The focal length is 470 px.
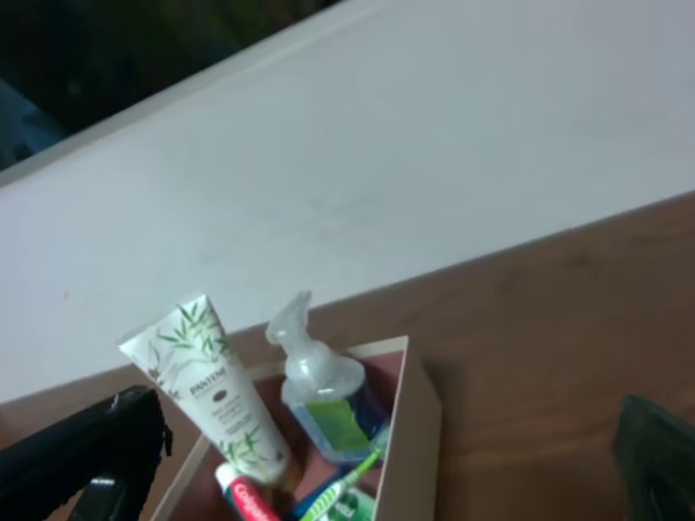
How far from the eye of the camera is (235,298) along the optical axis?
2.556ft

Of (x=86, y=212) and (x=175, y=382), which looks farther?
(x=86, y=212)

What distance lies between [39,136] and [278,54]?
1.906ft

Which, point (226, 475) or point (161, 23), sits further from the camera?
point (161, 23)

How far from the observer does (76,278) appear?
0.81 m

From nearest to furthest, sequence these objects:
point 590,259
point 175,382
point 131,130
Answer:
1. point 175,382
2. point 590,259
3. point 131,130

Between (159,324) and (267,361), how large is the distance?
0.30 metres

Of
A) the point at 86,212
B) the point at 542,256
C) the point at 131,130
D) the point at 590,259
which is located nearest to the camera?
the point at 590,259

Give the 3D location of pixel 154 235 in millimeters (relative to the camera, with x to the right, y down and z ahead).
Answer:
(-295, -39, 744)

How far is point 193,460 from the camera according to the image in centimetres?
41.3

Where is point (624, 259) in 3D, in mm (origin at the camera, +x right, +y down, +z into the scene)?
(321, -1, 518)

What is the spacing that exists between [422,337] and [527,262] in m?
0.18

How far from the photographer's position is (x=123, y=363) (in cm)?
89.6

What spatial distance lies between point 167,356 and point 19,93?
74.3 cm

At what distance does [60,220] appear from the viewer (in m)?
0.76

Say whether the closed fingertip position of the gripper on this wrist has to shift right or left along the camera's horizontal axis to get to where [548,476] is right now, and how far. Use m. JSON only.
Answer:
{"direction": "right", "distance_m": 0.145}

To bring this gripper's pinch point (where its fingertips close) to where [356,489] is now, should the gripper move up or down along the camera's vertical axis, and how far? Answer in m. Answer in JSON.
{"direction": "down", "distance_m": 0.151}

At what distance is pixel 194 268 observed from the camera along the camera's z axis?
76.1 cm

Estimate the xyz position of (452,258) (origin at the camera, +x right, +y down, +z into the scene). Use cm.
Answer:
(15.4, -0.3, 67.4)

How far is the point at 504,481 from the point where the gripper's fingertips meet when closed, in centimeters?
31.8

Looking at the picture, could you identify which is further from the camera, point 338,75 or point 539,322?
point 338,75

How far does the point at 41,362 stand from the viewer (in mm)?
933

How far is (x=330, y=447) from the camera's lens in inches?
16.40

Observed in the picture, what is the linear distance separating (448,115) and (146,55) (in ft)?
1.71

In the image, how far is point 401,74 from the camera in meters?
0.56

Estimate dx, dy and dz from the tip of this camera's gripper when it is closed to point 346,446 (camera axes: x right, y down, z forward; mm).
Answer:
(-7, 128, 316)

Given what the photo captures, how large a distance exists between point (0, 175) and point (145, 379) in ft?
1.30
